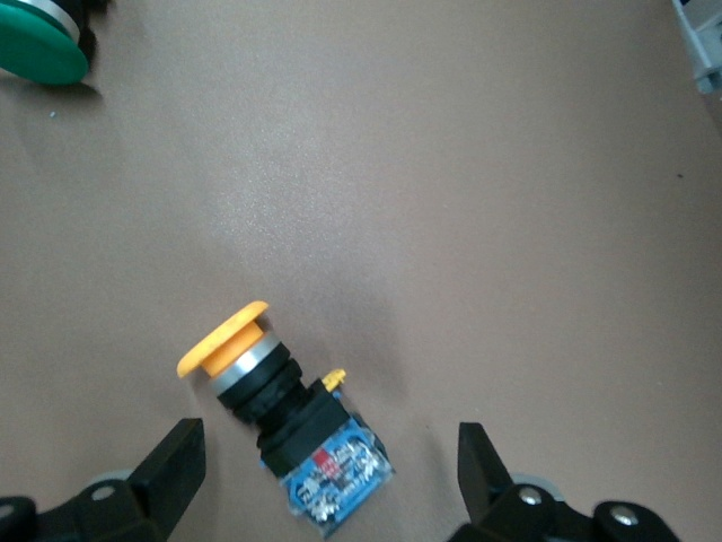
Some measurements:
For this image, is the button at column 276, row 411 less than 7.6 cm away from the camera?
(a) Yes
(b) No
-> b
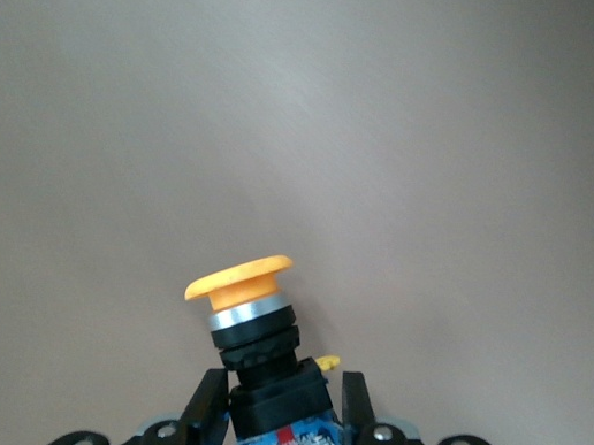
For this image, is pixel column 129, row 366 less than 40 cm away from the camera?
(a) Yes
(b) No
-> a
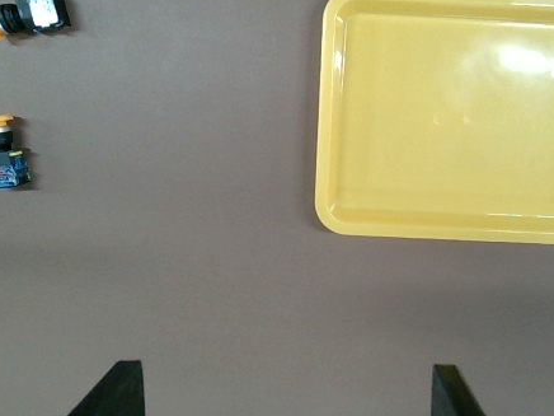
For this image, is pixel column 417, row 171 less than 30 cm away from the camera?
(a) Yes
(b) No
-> b
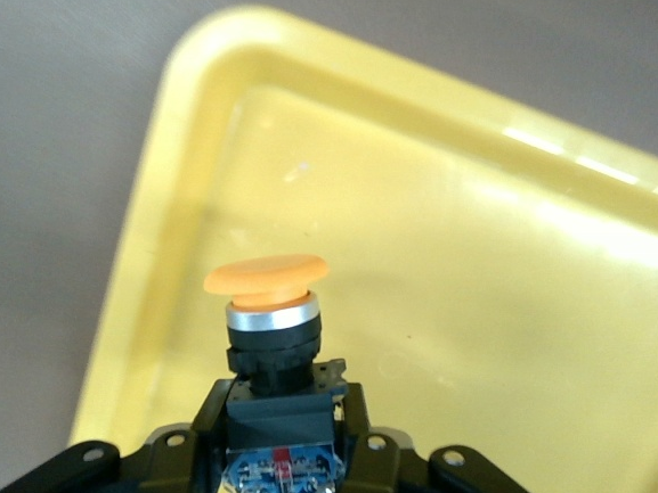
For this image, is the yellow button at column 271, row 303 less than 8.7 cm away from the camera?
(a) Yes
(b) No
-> b
